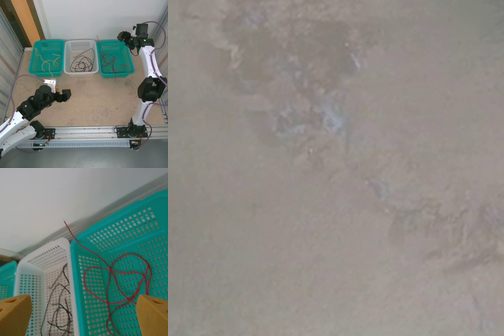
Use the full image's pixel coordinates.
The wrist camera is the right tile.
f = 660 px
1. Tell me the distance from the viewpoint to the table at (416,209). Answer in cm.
~35.5 cm.
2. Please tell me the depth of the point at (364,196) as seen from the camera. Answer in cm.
~34.8 cm.
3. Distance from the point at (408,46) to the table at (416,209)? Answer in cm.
~10.6 cm.
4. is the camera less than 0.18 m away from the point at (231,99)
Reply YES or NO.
NO.
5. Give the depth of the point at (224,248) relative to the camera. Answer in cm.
~31.3 cm.
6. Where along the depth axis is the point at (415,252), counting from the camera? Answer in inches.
~13.5 in.
